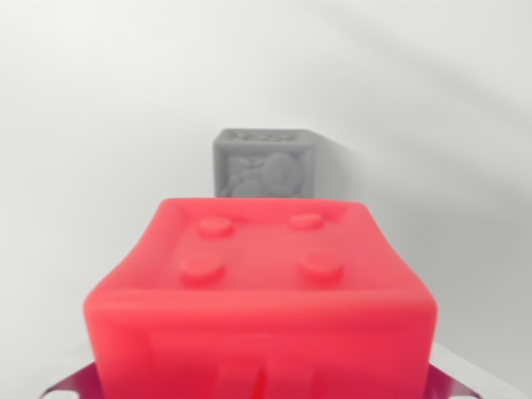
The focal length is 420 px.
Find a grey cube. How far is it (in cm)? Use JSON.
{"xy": [259, 162], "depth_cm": 22.2}
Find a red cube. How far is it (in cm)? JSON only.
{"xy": [243, 298], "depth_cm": 6.7}
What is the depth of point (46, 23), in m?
0.249
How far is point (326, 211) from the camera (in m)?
0.102
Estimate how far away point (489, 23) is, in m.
0.251
